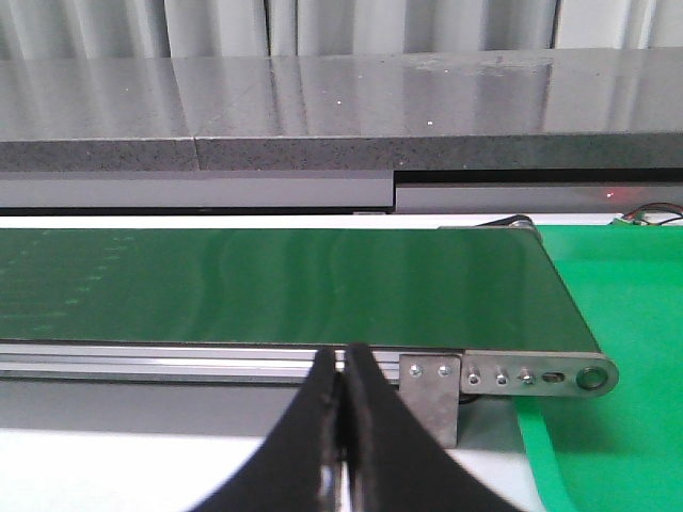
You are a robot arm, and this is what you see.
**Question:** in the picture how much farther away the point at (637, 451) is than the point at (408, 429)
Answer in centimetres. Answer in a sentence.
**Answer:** Relative to the point at (408, 429), the point at (637, 451) is further back by 23.1 centimetres.

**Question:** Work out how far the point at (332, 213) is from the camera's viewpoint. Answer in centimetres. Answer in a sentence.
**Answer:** The camera's distance to the point at (332, 213) comes out to 64.1 centimetres.

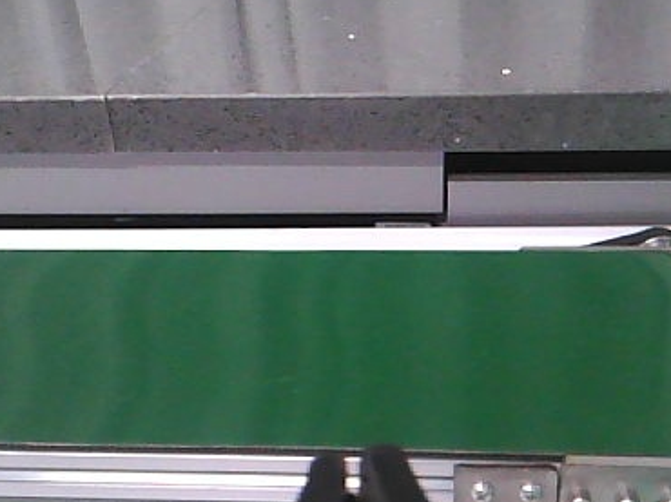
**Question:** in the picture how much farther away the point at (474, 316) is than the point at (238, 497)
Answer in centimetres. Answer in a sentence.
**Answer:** Relative to the point at (238, 497), the point at (474, 316) is further back by 6.7 centimetres.

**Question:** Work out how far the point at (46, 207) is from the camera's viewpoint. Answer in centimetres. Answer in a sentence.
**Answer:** The camera's distance to the point at (46, 207) comes out to 64.2 centimetres.

